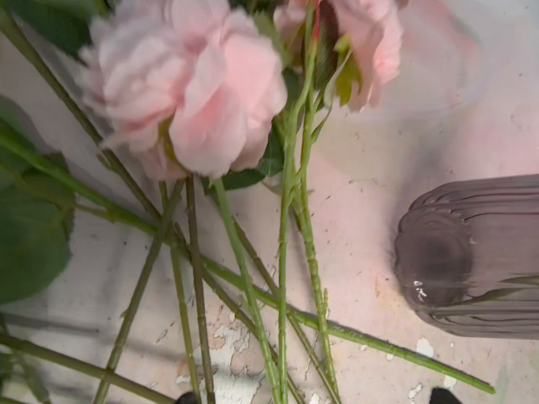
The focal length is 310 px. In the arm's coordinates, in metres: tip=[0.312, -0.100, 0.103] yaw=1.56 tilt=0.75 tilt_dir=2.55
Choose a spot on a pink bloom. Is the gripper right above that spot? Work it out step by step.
Pink bloom: at (180, 78)
Spot straight below the gripper: (243, 336)
Gap right in the picture ≈ -0.043 m
Gap up in the picture ≈ 0.096 m
Picture right, in the arm's axes = (cos(yaw), sin(yaw)) = (cos(1.56), sin(1.56)) = (0.011, 1.000)
Picture up, in the arm's axes = (-sin(yaw), cos(yaw)) = (-1.000, 0.011)
Move = gap right · picture right + gap up · picture up = -0.043 · (0.011, 1.000) + 0.096 · (-1.000, 0.011) = (-0.096, -0.042) m
Goal = tip + move = (0.312, -0.100) + (-0.096, -0.042) = (0.216, -0.142) m
Distance to move = √((-0.096)² + (-0.042)²) = 0.105 m
Lined up (within 0.02 m)? 0.105 ≥ 0.02, so no
